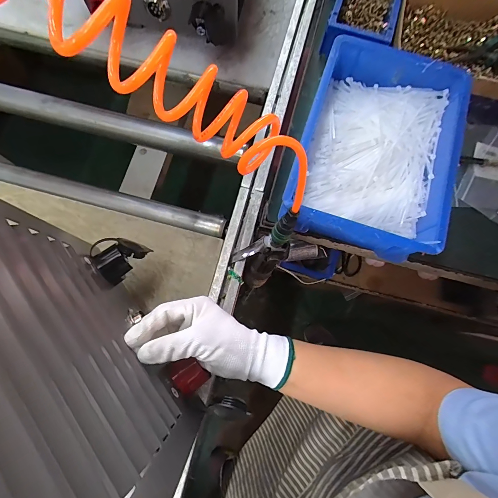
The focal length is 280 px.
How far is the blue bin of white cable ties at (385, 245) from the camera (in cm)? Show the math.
Edges: (401, 50), (364, 248)
True size ≈ 30.7 cm
Size in pixels = √((401 - 364)² + (248 - 50)²) = 201 px
Depth = focal length · true size / size in pixels = 280 · 30.7 / 201 = 42.8 cm
